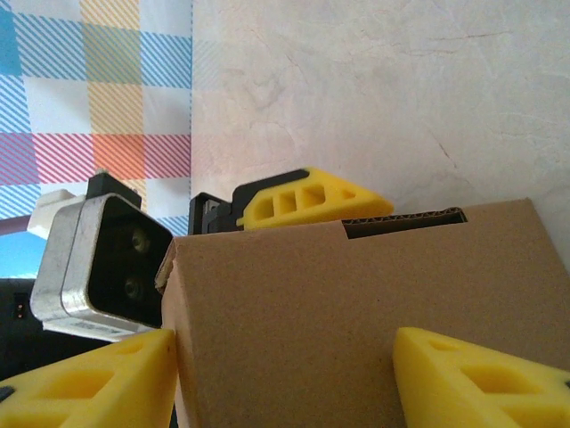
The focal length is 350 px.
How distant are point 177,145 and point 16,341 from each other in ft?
1.887

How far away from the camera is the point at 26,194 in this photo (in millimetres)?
600

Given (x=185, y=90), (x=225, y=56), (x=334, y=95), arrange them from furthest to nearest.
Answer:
1. (x=185, y=90)
2. (x=225, y=56)
3. (x=334, y=95)

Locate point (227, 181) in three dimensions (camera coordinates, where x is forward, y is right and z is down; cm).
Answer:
(49.8, -7.6, -4.8)

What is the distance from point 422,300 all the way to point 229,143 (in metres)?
0.409

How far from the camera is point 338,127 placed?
0.272 metres

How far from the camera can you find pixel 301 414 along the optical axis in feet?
0.257

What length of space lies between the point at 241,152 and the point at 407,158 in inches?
10.33

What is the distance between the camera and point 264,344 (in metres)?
0.082

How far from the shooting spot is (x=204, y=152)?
577 millimetres

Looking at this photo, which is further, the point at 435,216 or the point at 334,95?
the point at 334,95

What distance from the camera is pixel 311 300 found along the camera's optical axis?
0.300 ft

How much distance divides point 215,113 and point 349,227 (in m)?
0.449

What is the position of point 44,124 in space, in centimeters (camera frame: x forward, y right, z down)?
(57.5, -39.1, -15.1)

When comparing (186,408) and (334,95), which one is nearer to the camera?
(186,408)

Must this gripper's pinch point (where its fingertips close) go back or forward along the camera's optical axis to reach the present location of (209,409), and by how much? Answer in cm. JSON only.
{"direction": "back", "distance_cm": 2.0}

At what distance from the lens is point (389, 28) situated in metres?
0.219

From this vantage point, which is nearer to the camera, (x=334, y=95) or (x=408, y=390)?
(x=408, y=390)

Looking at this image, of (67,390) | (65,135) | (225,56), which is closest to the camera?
(67,390)

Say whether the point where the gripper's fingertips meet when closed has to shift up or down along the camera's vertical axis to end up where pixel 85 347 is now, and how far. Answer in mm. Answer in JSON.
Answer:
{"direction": "down", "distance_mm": 32}

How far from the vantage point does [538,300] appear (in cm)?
12.3

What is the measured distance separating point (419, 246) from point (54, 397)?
4.00 inches

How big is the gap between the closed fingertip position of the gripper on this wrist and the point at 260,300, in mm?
17

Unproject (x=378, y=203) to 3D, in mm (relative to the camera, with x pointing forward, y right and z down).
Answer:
(137, 38, -4)

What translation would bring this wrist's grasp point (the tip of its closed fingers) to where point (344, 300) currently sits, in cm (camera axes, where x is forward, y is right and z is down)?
(0.2, 1.6, -1.2)

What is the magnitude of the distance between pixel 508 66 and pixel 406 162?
73 millimetres

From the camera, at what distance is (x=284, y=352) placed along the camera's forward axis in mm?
83
